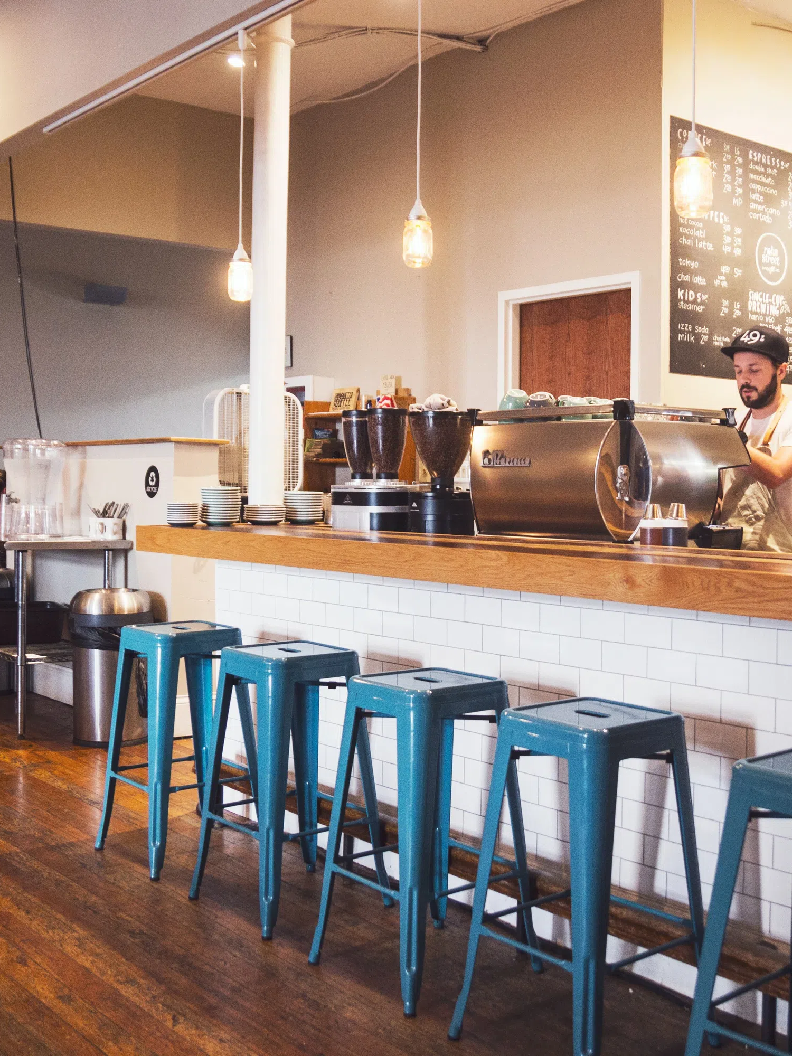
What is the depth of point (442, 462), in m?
3.488
